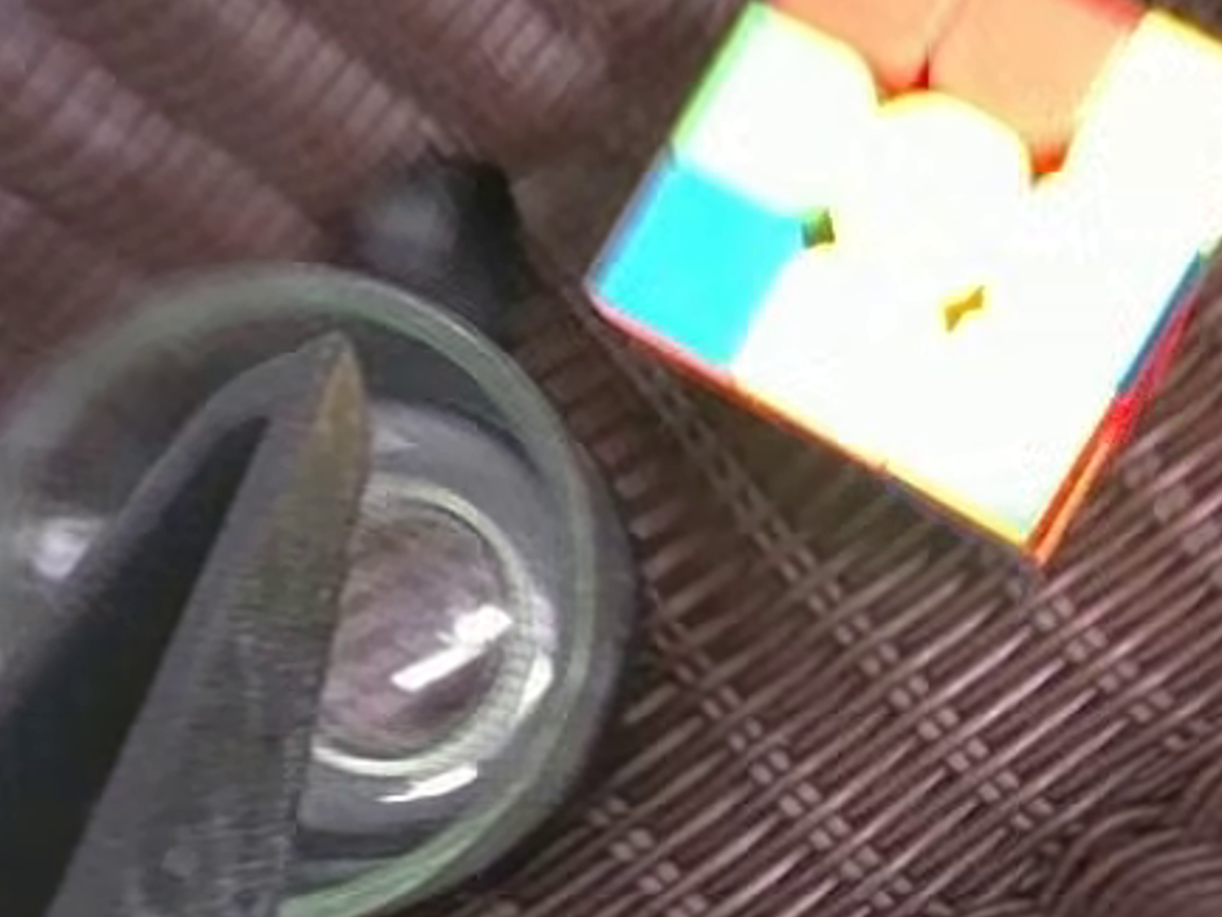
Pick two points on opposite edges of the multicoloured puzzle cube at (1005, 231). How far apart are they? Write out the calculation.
Actual size ≈ 5.9 cm
Edge pixels: (713, 71), (1178, 326)
Size in pixels = √((1178 - 713)² + (326 - 71)²) = 530 px
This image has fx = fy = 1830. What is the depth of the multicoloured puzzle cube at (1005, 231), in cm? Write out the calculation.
Depth = focal length · actual size / size in pixels = 1830 · 5.9 / 530 = 20.4 cm
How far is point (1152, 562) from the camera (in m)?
0.25
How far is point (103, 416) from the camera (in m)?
0.22
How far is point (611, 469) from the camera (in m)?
0.27
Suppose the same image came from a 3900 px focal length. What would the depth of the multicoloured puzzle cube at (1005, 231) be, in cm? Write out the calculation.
Depth = focal length · actual size / size in pixels = 3900 · 5.9 / 530 = 43.4 cm
